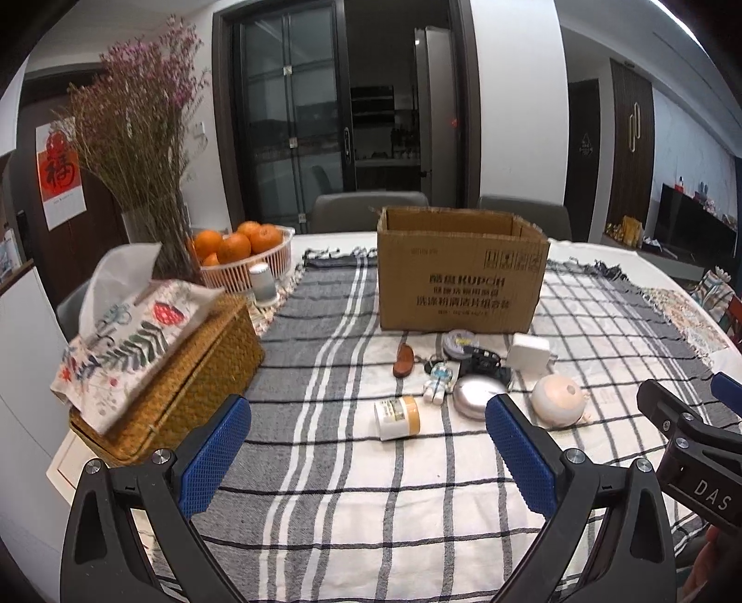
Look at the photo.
Which direction, right or left, should a viewer glance to move from the small white cylinder at (262, 283) over to the white adapter in this picture? -> Right.
Measuring each object's horizontal distance from the right edge of the image, which is closer, the white adapter or the white-and-yellow jar? -> The white adapter.
Compared with the white-and-yellow jar, which side edge of the frame is the small white cylinder at (262, 283) farther from, left or right? -> Right.
Is the wicker tissue box at (185, 366) neither left of the centre nor in the exact middle of the photo? -> No.
Sorting objects by depth in ascending order, with depth measured from the camera, which comes first, the small white cylinder at (262, 283) or the white adapter? -> The white adapter.
A laser rangefinder at the camera fires one pulse that strikes both the small white cylinder at (262, 283) and the white adapter. Does the reflection off the small white cylinder at (262, 283) come back later? -> Yes.
